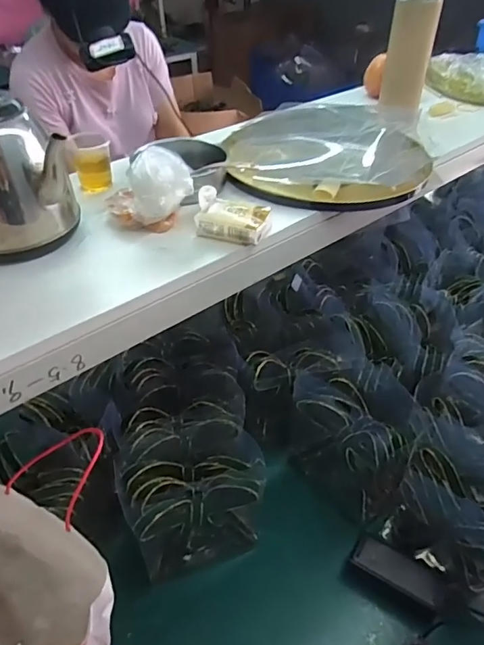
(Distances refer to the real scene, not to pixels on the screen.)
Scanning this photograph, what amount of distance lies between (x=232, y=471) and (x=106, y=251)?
356mm

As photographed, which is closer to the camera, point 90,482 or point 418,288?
point 90,482

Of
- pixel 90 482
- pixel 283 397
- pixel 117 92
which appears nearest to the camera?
pixel 90 482

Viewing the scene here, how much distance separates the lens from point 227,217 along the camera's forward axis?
1.727 feet

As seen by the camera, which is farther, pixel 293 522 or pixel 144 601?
pixel 293 522

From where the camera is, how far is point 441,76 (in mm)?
970

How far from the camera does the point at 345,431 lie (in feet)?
2.451

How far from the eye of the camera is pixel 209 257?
0.534 metres

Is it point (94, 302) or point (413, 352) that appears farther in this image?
point (413, 352)

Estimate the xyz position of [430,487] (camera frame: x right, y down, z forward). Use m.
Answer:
(0.267, 0.233, 0.676)

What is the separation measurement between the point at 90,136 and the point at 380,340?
1.989 feet

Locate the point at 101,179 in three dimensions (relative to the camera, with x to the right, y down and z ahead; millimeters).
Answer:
(-190, -193, 644)

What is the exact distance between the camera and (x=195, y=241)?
0.546 m

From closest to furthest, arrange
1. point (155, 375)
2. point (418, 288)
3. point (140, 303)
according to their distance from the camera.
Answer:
point (140, 303) → point (155, 375) → point (418, 288)

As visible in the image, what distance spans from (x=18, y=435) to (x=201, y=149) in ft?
1.641

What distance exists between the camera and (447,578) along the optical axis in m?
0.728

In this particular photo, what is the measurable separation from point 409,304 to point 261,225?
0.547 m

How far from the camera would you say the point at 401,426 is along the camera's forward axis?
2.516 ft

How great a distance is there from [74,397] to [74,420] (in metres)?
0.047

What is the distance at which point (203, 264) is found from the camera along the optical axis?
0.531 meters

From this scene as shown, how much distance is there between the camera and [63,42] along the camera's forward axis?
111.2 centimetres

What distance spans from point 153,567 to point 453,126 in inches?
36.72

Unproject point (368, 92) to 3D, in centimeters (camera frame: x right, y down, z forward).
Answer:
(25.3, -45.8, 95.1)
